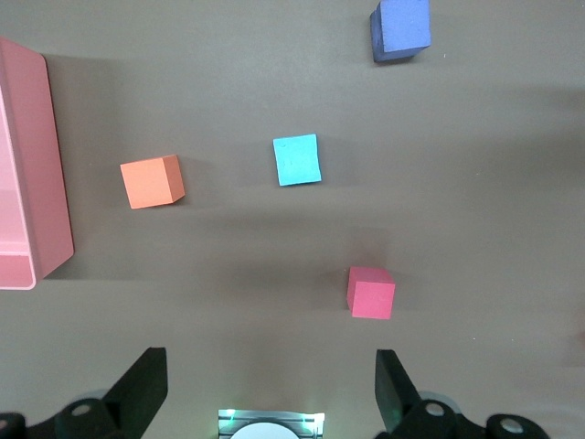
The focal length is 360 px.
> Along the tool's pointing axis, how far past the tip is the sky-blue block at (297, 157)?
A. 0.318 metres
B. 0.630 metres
A.
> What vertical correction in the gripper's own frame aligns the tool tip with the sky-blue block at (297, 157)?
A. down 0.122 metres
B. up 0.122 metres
B.
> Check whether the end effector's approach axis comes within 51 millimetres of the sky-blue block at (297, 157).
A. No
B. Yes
A.
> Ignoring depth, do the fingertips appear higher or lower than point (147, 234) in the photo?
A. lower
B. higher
A.
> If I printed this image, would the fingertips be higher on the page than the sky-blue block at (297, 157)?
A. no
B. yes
A.
